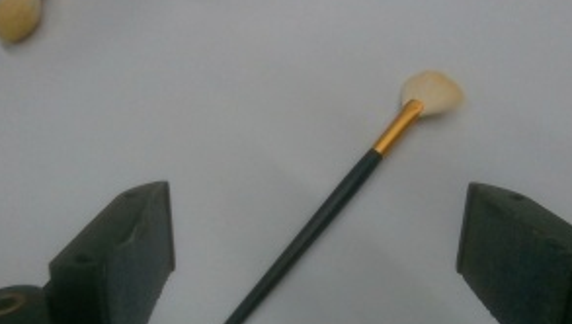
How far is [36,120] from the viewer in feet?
0.661

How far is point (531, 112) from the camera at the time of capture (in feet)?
0.654

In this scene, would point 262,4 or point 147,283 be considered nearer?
point 147,283

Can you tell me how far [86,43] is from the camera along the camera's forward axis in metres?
0.222

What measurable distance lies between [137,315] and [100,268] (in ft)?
0.059

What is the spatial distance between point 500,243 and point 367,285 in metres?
0.086

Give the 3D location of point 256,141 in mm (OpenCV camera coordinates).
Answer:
(-14, -9, 195)

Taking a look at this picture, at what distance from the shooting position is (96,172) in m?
0.189

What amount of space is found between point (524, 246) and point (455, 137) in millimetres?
122

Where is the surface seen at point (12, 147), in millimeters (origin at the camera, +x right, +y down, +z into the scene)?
(-128, -7, 195)

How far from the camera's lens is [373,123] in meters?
0.198

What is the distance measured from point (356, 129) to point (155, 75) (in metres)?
0.103

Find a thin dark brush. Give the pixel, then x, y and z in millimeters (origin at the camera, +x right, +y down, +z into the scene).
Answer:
(332,207), at (19, 19, 176)

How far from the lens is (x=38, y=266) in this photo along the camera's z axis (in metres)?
0.170

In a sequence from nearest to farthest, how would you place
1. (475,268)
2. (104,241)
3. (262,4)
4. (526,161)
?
1. (104,241)
2. (475,268)
3. (526,161)
4. (262,4)

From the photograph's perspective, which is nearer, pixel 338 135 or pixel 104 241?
pixel 104 241

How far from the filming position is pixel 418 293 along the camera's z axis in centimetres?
16.3

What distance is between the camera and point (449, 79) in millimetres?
205
